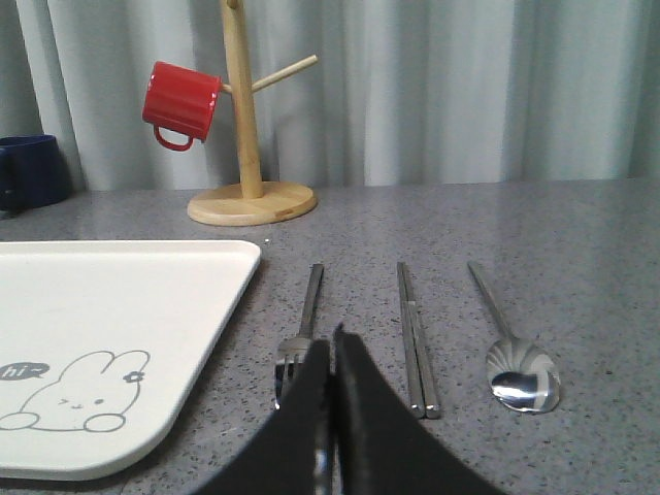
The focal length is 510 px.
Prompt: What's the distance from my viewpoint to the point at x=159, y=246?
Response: About 0.462 m.

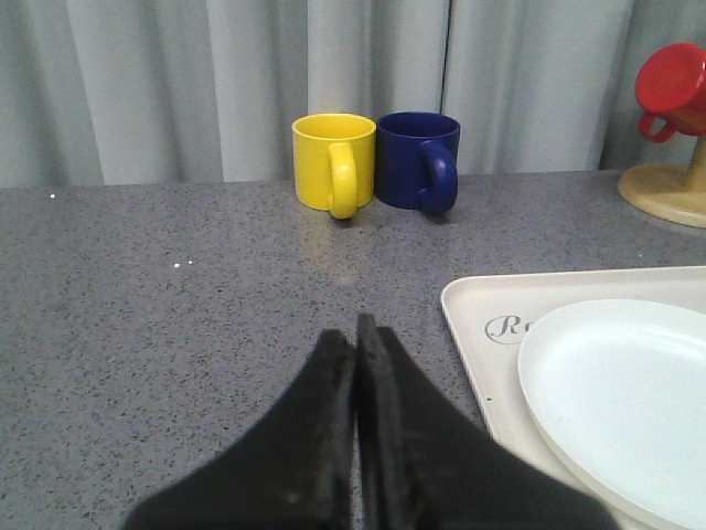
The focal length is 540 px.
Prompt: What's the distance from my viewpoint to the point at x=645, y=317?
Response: About 0.394 m.

